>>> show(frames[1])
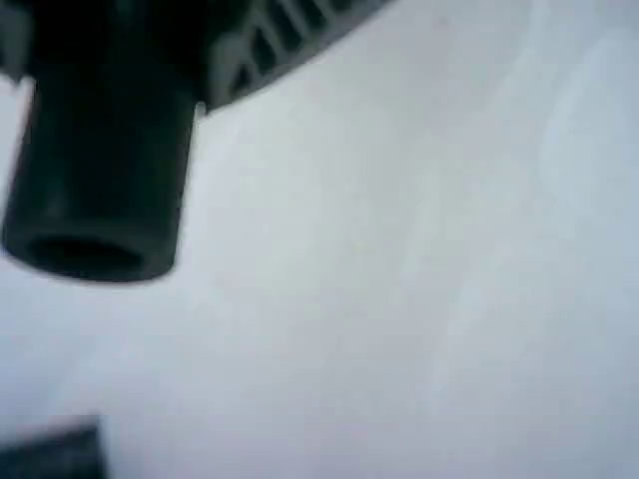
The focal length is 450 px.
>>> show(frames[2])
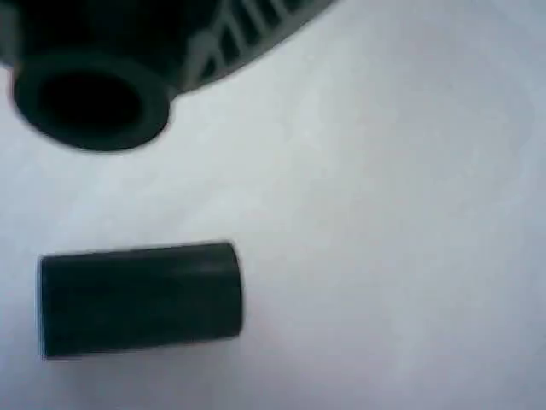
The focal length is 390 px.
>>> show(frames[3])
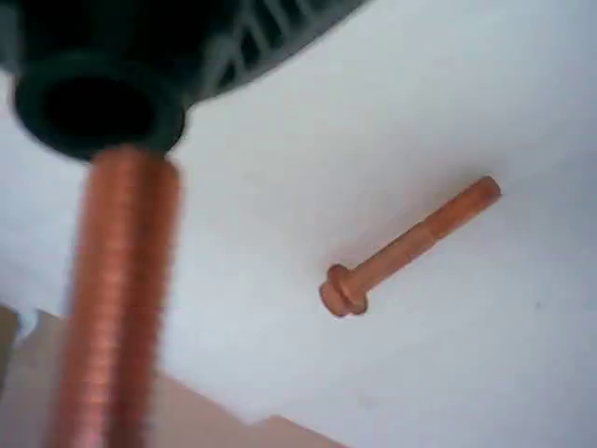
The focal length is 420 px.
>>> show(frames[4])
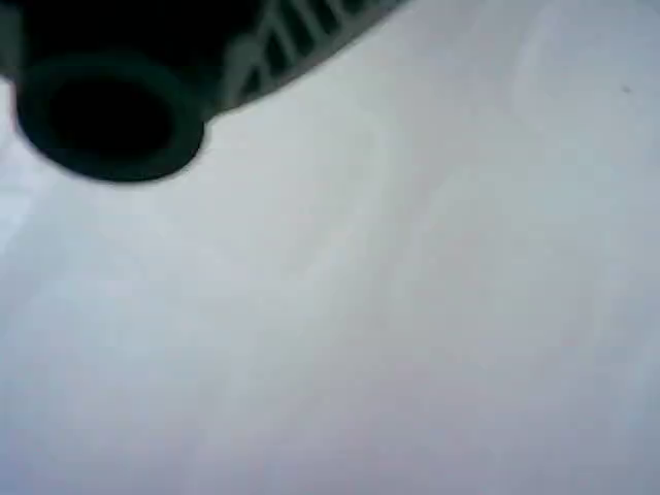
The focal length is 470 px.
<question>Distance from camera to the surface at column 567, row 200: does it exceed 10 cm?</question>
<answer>yes</answer>
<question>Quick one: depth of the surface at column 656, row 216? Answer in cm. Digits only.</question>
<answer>25.8</answer>
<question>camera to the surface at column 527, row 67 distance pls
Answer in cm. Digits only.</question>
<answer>24.8</answer>
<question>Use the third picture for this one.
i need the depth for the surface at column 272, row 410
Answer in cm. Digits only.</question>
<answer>23.1</answer>
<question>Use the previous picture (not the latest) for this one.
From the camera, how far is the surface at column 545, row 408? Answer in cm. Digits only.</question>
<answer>22.5</answer>
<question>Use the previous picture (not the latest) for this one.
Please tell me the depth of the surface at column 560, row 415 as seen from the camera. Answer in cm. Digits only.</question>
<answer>22.2</answer>
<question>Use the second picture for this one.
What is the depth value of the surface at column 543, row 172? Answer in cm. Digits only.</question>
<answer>19.0</answer>
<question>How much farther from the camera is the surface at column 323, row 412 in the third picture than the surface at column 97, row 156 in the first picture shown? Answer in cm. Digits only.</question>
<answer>16.0</answer>
